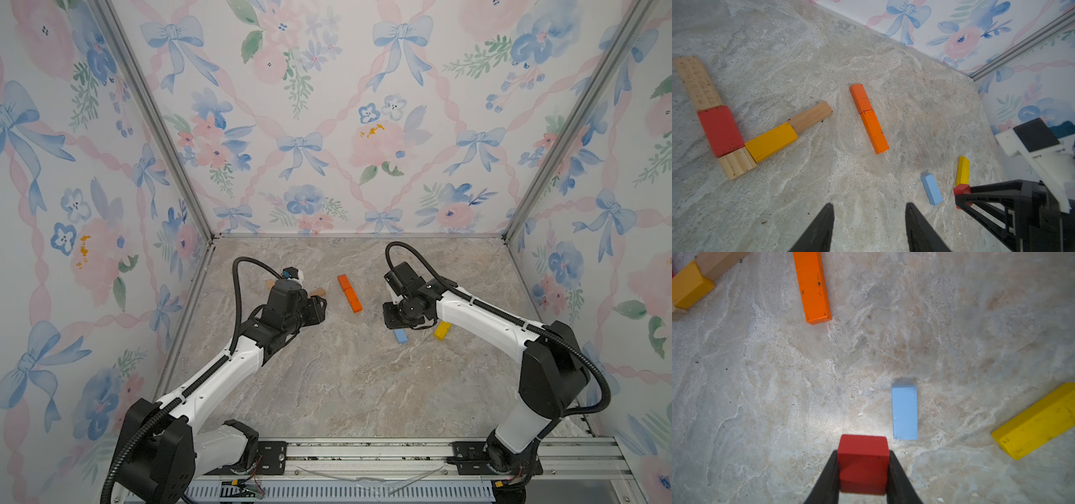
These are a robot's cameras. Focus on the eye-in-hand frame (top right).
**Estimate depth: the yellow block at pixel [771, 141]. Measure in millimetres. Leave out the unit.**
204

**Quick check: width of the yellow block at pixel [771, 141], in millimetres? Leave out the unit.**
31

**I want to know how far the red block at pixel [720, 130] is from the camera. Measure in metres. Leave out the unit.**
0.181

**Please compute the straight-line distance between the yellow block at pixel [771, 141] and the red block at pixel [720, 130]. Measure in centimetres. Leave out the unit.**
5.7

